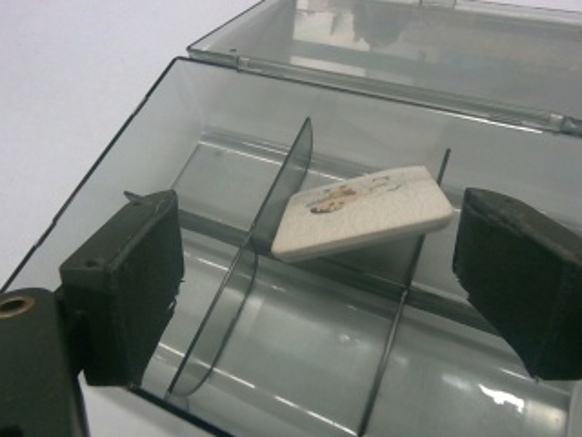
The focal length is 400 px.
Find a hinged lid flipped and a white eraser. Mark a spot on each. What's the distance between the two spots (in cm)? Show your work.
Hinged lid flipped: pixel (524, 68), depth ≈ 20.3 cm
White eraser: pixel (381, 206), depth ≈ 13.0 cm
Gap across the image ≈ 11.7 cm
Depth gap = 20.3 − 13.0 = 7.3 cm
Distance = √(gap across the image² + depth gap²) = √(11.7² + 7.3²) = 13.8 cm
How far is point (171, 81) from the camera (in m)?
0.171
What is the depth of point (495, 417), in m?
0.128
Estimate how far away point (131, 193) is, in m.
0.164
